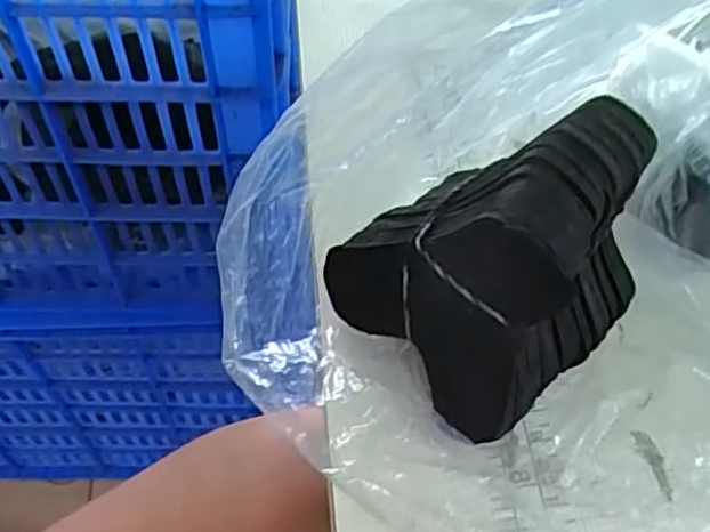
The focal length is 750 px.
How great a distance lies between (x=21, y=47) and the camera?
44.5 cm

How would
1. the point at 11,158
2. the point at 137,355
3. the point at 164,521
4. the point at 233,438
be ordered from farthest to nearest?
the point at 137,355 > the point at 11,158 > the point at 233,438 > the point at 164,521

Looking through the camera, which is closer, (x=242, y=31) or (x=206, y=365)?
(x=242, y=31)

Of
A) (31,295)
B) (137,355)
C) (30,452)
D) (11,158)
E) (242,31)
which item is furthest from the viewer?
(30,452)

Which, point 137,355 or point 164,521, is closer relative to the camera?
point 164,521

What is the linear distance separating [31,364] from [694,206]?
2.208 ft

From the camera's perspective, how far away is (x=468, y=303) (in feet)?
0.662

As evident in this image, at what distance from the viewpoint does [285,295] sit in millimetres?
227

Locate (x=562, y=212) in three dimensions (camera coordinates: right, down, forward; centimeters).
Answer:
(5.1, -1.3, 18.5)

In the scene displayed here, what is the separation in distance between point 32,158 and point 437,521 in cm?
42.0

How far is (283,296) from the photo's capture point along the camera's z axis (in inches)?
8.90

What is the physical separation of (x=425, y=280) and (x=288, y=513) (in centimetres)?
17.5

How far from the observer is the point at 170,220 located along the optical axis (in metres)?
0.569

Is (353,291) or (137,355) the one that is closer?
(353,291)

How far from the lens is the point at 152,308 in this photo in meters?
0.651

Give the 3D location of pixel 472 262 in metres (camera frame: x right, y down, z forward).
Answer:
(0.030, -0.001, 0.193)

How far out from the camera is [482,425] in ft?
0.689

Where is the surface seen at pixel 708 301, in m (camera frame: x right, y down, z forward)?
(0.104, 0.011, 0.222)

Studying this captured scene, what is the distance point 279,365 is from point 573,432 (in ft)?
0.297

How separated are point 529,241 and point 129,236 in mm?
478

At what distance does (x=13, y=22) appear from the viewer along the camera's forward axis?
0.424 meters

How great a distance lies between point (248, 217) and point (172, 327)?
48.1 centimetres

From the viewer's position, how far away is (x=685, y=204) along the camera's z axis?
0.774 feet
